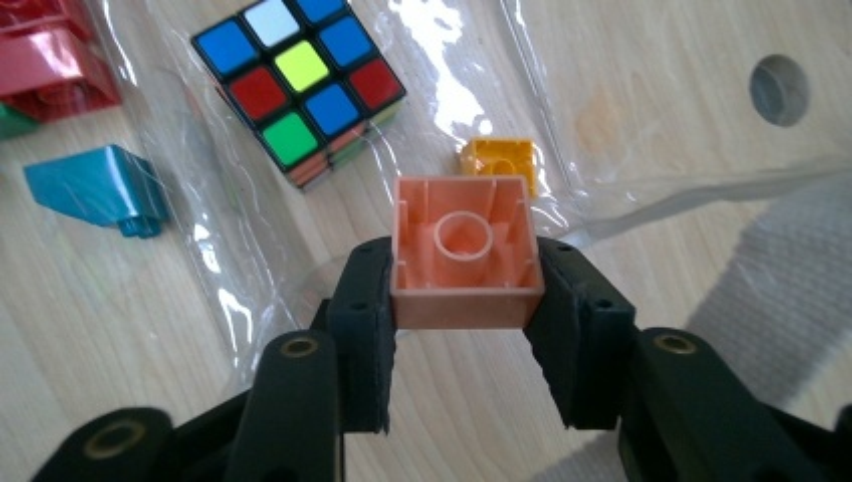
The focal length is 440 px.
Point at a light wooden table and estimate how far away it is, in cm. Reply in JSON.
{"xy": [91, 330], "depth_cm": 18.9}
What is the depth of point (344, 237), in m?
0.215
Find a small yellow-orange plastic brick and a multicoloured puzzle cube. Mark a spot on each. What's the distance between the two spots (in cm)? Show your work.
Small yellow-orange plastic brick: pixel (499, 161), depth ≈ 21.2 cm
Multicoloured puzzle cube: pixel (296, 87), depth ≈ 15.5 cm
Difference in the image plane ≈ 8.3 cm
Depth difference = 21.2 − 15.5 = 5.7 cm
Distance = √(difference in the image plane² + depth difference²) = √(8.3² + 5.7²) = 10.1 cm
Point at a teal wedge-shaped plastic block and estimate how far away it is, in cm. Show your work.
Pixel: (95, 187)
Opposite edges: (86, 222), (113, 144)
Size in the image = √((113 − 86)² + (222 − 144)²) = 83 px
True size ≈ 3.1 cm
Distance = focal length × true size / size in the image = 440 × 3.1 / 83 = 16.4 cm
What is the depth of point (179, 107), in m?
0.198
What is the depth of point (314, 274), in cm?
21.2
